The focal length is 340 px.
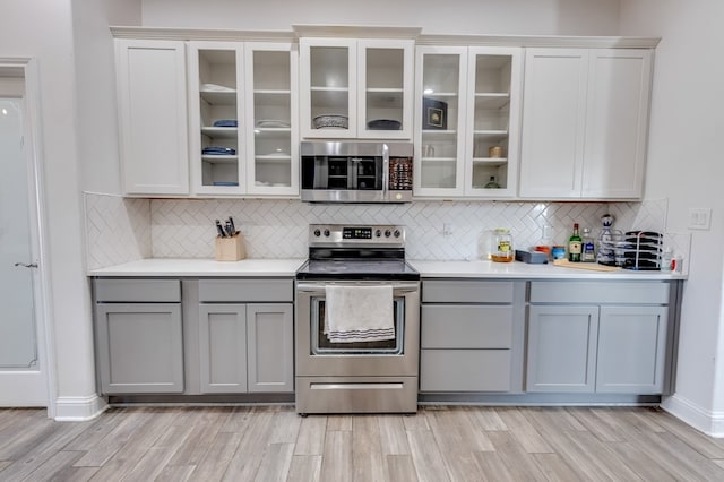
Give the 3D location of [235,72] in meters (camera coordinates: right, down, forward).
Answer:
(-0.90, -1.20, 2.46)

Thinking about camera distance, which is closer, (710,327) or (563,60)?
(710,327)

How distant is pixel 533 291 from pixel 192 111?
104 inches

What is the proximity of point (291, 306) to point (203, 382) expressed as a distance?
2.53ft

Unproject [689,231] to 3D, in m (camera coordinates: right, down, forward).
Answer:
(2.08, -0.06, 2.17)

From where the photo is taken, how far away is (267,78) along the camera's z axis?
2523 mm

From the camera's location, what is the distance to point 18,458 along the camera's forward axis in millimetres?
1802

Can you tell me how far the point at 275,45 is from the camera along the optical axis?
2.41 metres

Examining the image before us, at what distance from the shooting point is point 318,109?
245 cm

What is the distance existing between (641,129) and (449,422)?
245 centimetres

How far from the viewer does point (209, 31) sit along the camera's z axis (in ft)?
7.70

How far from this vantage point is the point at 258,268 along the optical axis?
2.29 metres

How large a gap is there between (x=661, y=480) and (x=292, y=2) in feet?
12.5

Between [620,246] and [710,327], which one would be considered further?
[620,246]

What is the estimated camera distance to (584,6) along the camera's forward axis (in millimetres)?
2742

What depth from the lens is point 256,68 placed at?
249 centimetres

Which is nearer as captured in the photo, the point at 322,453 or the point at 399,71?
the point at 322,453

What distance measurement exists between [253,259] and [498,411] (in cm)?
209

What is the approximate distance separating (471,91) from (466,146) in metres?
0.39

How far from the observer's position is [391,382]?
2191mm

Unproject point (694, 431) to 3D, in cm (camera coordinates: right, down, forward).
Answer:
(202, 116, 208)
